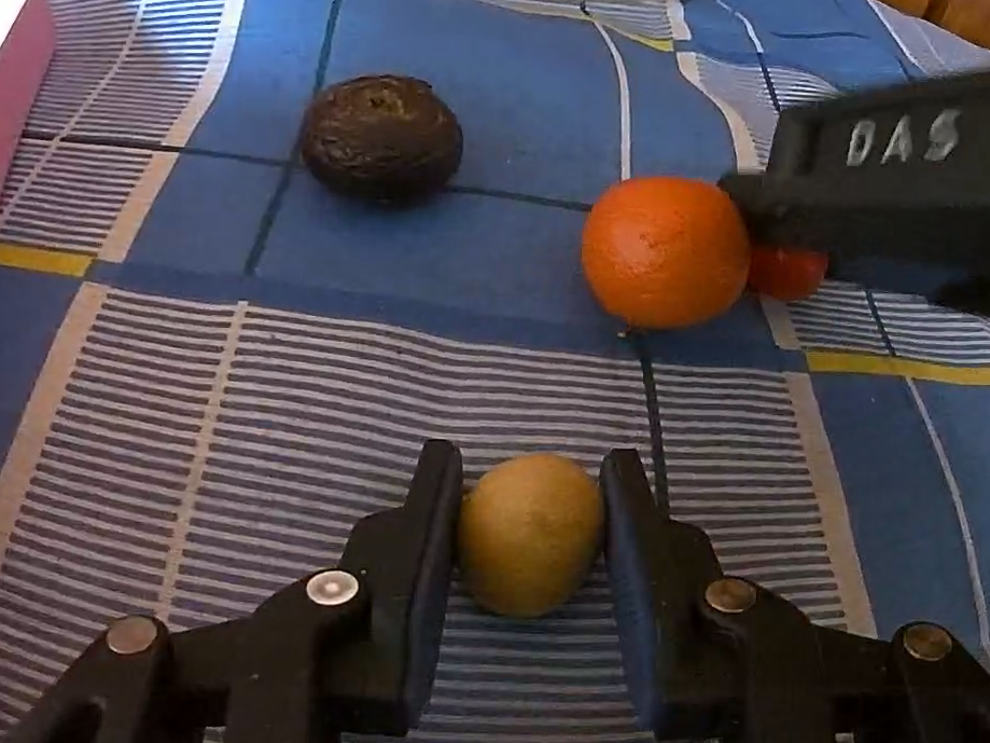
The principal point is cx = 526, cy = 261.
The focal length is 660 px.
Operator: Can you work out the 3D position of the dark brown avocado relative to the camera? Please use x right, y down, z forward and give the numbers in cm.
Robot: (-3.4, -3.7, 15.6)
